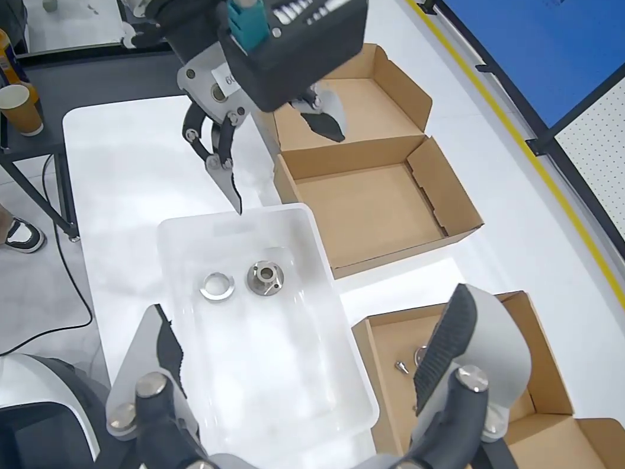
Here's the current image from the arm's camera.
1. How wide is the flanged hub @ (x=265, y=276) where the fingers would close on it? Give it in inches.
Roughly 2.1 in.
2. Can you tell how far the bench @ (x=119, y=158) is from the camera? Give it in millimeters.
It's about 443 mm away.
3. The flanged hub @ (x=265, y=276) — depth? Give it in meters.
The flanged hub @ (x=265, y=276) sits about 0.431 m away.
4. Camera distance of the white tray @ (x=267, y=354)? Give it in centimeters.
Estimated at 40.0 cm.
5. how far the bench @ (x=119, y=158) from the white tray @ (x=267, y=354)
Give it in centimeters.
Approximately 38.5 cm.
